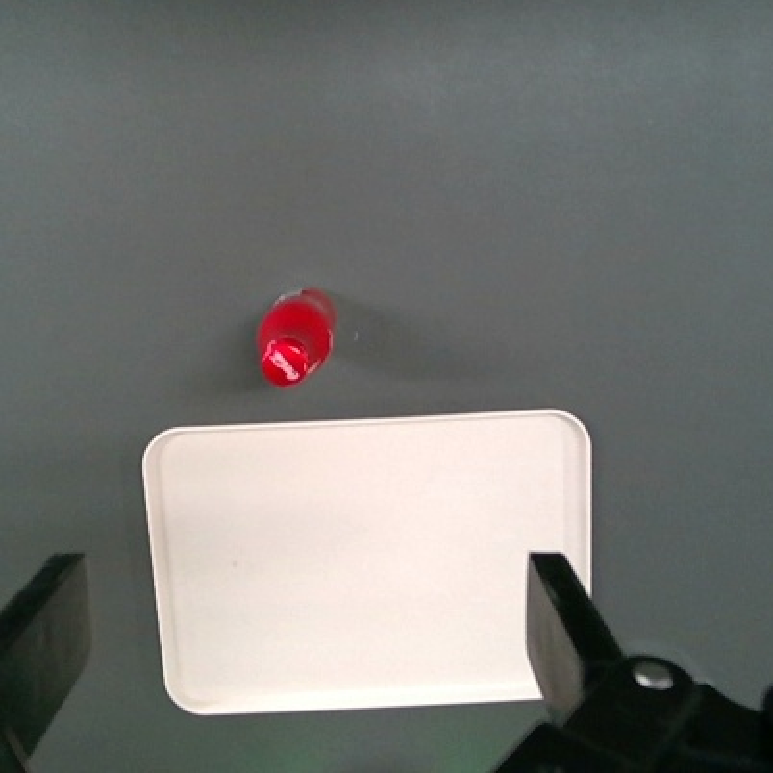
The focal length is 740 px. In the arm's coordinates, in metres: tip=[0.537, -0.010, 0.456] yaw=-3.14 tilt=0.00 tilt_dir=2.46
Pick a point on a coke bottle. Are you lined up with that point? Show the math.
Coke bottle: pixel (297, 339)
Where the gripper would land: (337, 304)
Error right in the picture ~ -0.024 m
Error up in the picture ~ -0.005 m
Picture right, in the arm's axes = (cos(yaw), sin(yaw)) = (cos(-3.14), sin(-3.14)) = (-1.000, -0.002)
Picture up, in the arm's axes = (-sin(yaw), cos(yaw)) = (0.002, -1.000)
Move = error right * picture right + error up * picture up = -0.024 * (-1.000, -0.002) + (-0.005) * (0.002, -1.000) = (0.024, 0.005) m
New position = tip + move = (0.537, -0.010) + (0.024, 0.005) = (0.561, -0.005) m
Distance to move = sqrt(0.024**2 + 0.005**2) = 0.025 m
Lined up (within 0.02 m)? 0.025 >= 0.02, so no
